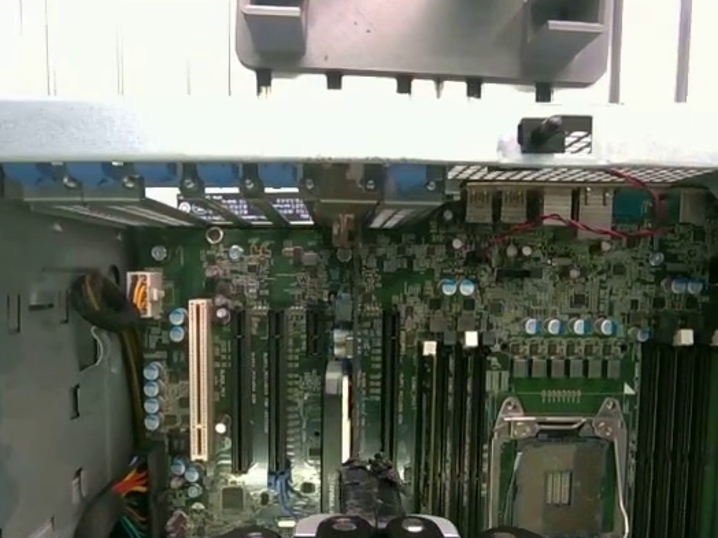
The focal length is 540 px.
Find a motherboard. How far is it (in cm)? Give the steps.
Pixel: (462, 344)
Edges: (145, 369), (642, 374)
Span in pixels = sqrt((642 - 145)**2 + (374 - 369)**2) = 497 px
Actual span ~ 27.3 cm
Distance = focal length * actual span / span in pixels = 540 * 27.3 / 497 = 29.7 cm
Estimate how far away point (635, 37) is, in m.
0.302
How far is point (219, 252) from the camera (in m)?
0.292
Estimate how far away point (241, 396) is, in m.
0.296
